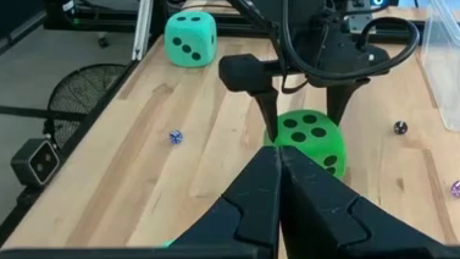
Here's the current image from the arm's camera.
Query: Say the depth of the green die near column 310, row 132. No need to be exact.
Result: 453 mm
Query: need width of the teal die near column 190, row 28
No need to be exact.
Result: 90 mm
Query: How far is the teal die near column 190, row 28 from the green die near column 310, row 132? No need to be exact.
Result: 337 mm
